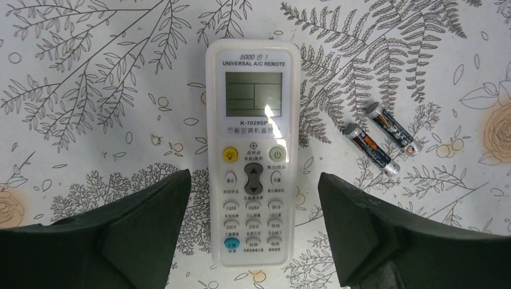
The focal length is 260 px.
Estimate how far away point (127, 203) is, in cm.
9.6
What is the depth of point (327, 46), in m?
0.152
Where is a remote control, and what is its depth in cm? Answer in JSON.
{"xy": [252, 66], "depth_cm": 13.0}
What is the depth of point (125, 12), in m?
0.141
